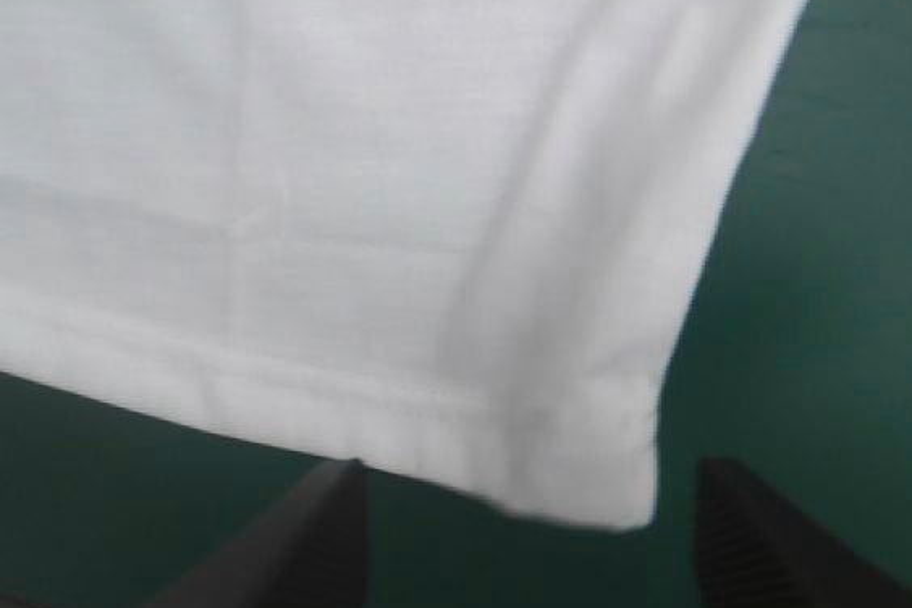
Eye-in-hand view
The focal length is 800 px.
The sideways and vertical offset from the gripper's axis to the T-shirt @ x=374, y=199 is 0.03 m to the left and 0.03 m up.
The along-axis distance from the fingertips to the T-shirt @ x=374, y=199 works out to 0.08 m.
